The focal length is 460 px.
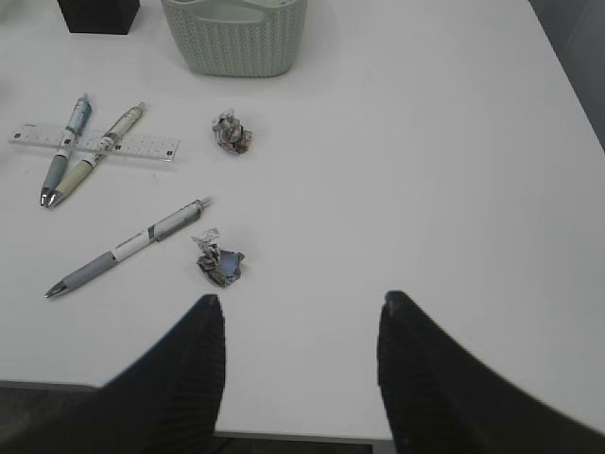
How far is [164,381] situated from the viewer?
0.257 feet

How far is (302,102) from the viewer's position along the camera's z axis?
51.0 cm

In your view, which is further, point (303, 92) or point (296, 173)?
point (303, 92)

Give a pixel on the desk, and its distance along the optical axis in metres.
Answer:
(312, 436), 0.311 metres

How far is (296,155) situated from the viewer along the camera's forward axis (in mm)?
462

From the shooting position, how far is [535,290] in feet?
1.243

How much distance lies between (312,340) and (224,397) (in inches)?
2.89

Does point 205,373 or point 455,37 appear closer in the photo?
point 205,373

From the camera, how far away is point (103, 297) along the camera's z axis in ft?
1.192

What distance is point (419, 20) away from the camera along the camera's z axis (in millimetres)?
614

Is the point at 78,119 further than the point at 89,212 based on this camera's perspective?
Yes

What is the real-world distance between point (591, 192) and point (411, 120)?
184mm

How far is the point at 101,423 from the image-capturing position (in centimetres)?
6.6

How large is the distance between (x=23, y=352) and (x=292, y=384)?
0.195 meters

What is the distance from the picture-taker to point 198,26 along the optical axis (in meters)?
0.466

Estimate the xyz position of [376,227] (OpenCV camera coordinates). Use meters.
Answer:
(0.064, 0.017, 0.412)

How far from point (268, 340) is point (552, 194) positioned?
29.9 cm

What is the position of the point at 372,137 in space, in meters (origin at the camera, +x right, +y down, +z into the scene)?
(0.071, -0.074, 0.481)
